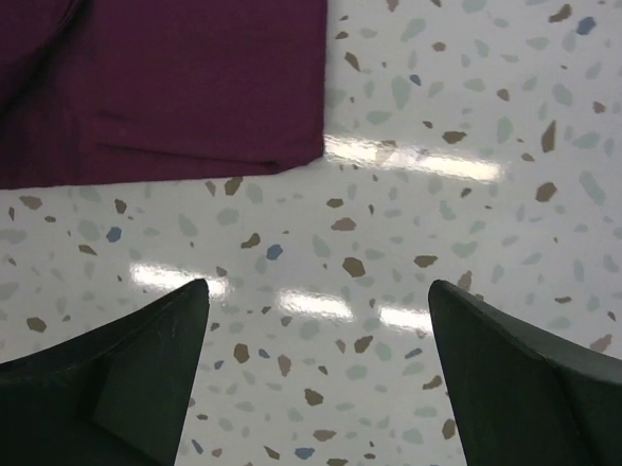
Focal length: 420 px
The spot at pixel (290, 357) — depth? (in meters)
0.378 m.
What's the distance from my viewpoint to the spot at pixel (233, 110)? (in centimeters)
35.0 cm.
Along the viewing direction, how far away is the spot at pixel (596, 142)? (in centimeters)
33.8 cm.
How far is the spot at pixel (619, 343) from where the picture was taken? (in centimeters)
35.5 cm.
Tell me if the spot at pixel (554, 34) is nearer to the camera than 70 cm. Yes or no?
Yes.
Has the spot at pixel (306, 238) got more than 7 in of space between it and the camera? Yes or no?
Yes.
